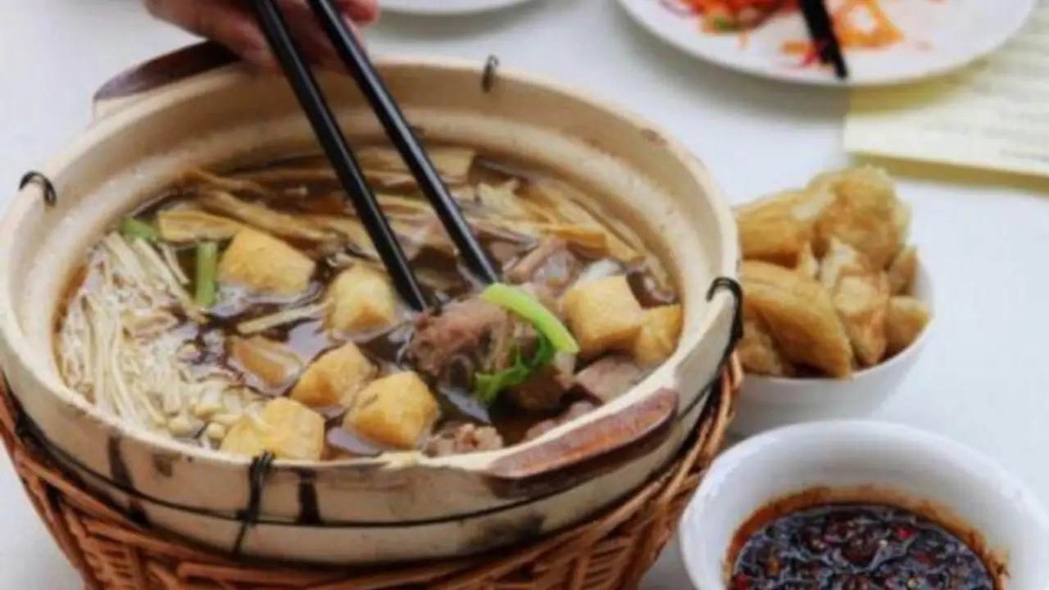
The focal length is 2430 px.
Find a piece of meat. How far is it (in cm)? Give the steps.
Location: (456, 336)
Edge pixels: (408, 359), (506, 312)
Size in the image = √((506 - 408)² + (359 - 312)²) = 109 px
Physical size ≈ 3.3 cm
Depth = focal length · physical size / size in the image = 2430 · 3.3 / 109 = 73.6 cm
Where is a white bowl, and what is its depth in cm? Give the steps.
Location: (828, 392)
Edge pixels: (731, 432), (935, 322)
Size in the image = √((935 - 731)² + (432 - 322)²) = 232 px
Physical size ≈ 7.8 cm
Depth = focal length · physical size / size in the image = 2430 · 7.8 / 232 = 81.7 cm
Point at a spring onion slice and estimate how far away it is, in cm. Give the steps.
Location: (532, 314)
Edge pixels: (490, 284), (578, 347)
Size in the image = √((578 - 490)² + (347 - 284)²) = 108 px
Physical size ≈ 3.2 cm
Depth = focal length · physical size / size in the image = 2430 · 3.2 / 108 = 72.0 cm
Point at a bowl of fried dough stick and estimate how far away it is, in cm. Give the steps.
Location: (828, 301)
Edge pixels: (801, 420), (856, 168)
Size in the image = √((856 - 801)² + (420 - 168)²) = 258 px
Physical size ≈ 8.8 cm
Depth = focal length · physical size / size in the image = 2430 · 8.8 / 258 = 82.9 cm
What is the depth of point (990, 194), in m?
0.988
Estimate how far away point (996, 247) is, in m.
0.956
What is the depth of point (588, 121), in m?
0.799
